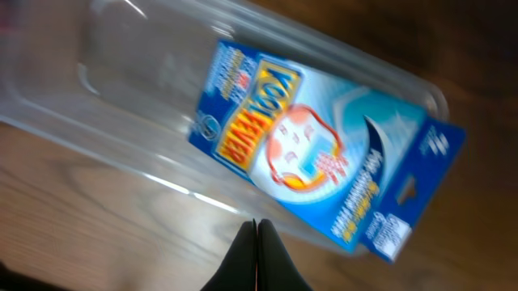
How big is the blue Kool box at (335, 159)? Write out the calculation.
Actual span ~ 19.2 cm
Opposite edges: (198, 106), (430, 197)
Span in pixels = sqrt((430 - 198)**2 + (197 - 106)**2) = 249 px
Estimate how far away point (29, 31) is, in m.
0.262
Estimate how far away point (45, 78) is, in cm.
27.2
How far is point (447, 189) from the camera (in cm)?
28.2
